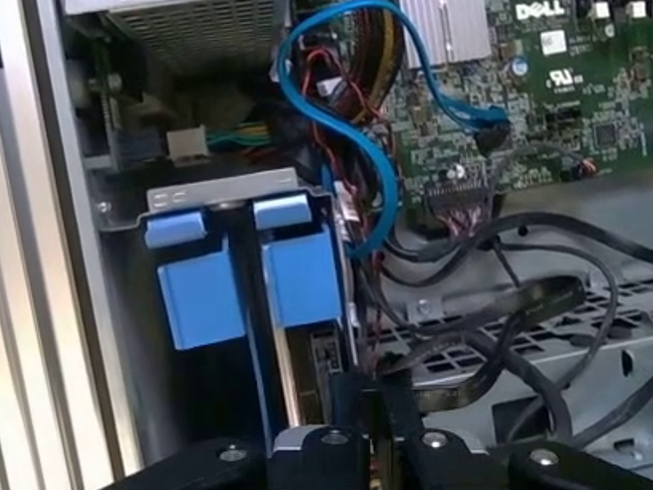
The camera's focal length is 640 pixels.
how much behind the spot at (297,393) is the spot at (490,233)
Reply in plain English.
0.127 m.
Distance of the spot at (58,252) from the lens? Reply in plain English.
Roughly 0.324 m.
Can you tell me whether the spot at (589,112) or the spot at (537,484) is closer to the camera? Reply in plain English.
The spot at (537,484), I think.
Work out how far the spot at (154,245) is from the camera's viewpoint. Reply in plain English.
The spot at (154,245) sits about 0.180 m away.
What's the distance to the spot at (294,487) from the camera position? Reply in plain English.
The spot at (294,487) sits about 0.093 m away.
